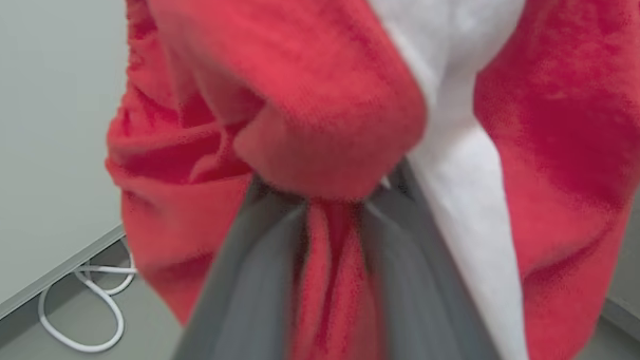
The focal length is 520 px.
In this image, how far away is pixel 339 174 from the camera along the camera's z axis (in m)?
0.08

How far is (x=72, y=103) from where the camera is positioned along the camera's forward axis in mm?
585

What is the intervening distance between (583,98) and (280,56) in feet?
0.21

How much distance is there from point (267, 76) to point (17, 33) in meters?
0.55

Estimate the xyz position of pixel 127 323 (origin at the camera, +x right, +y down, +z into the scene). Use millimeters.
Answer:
(-242, 178, 702)

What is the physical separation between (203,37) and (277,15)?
0.01m

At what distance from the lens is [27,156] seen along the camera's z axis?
583 millimetres

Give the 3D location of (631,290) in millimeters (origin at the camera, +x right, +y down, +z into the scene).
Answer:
(267, 95, 448)

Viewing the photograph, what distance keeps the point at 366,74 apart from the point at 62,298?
0.78m

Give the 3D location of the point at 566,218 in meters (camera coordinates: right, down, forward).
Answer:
(0.050, 0.008, 0.105)

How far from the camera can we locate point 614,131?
0.10 metres

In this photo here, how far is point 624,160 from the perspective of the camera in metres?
0.10

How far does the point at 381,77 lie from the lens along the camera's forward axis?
0.226ft

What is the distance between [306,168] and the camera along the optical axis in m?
0.07

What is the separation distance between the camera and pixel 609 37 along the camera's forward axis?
9.0 cm

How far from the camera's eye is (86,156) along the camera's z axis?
629 mm
